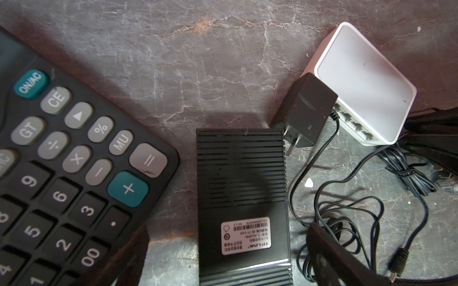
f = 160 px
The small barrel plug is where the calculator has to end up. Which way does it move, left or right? right
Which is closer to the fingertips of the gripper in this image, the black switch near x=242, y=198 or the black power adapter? the black switch
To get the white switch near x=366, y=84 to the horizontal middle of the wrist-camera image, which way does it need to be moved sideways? left
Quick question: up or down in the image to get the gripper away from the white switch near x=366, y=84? down
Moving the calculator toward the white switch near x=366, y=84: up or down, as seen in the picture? up
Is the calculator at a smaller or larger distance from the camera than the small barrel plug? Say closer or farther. closer
